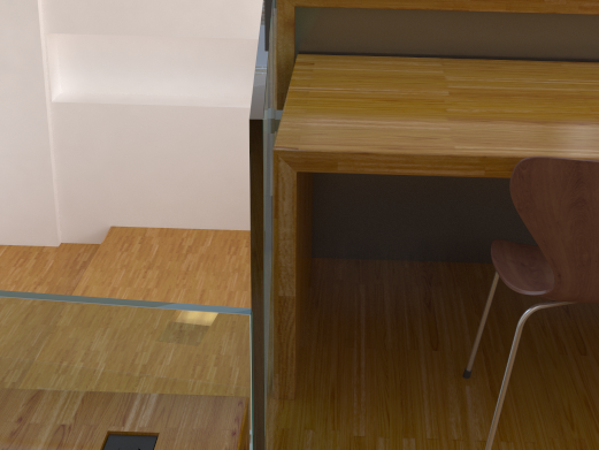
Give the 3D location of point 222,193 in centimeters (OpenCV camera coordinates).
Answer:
(-103, -42, 1373)

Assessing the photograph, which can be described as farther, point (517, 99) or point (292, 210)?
point (517, 99)

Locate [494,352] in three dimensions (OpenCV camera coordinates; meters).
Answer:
(0.48, 0.31, 2.52)

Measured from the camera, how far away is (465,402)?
2.33m

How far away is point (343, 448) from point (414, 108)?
776 millimetres

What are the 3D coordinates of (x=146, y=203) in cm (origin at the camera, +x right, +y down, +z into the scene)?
(-206, -30, 1385)

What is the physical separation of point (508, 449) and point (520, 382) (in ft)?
0.86

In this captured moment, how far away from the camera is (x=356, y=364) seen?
2.48 meters

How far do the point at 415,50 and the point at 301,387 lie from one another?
38.9 inches

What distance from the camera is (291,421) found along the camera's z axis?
2265mm

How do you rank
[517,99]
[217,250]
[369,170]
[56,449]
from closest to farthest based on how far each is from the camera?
[56,449]
[369,170]
[517,99]
[217,250]

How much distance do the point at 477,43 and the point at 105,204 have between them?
1157 cm

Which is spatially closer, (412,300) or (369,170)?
(369,170)

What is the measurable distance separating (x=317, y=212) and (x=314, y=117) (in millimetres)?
690

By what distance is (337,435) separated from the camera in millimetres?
2219

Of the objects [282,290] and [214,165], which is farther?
[214,165]

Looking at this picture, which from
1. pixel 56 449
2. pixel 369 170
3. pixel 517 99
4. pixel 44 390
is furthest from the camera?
pixel 517 99

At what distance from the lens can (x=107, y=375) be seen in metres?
1.99

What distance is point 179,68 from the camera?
44.2 ft

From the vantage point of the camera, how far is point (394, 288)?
9.28 feet

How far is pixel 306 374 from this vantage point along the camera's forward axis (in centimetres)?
243

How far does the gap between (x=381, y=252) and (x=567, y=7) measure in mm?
869

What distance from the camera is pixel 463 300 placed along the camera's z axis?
276 centimetres
